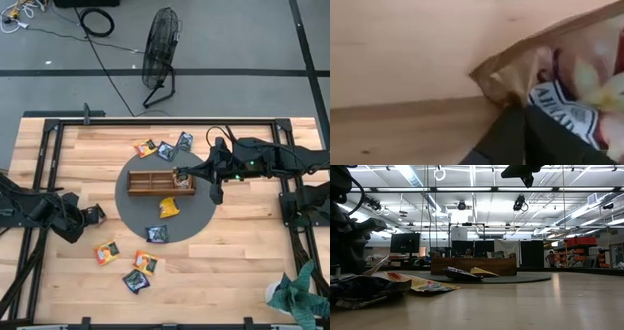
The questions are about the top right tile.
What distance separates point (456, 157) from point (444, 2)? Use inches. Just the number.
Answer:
1.8
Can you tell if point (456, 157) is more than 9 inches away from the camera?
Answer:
No.
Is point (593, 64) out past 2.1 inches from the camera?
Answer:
Yes.
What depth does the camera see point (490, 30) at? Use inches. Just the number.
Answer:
4.1
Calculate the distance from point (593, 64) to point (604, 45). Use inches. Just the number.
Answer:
0.3
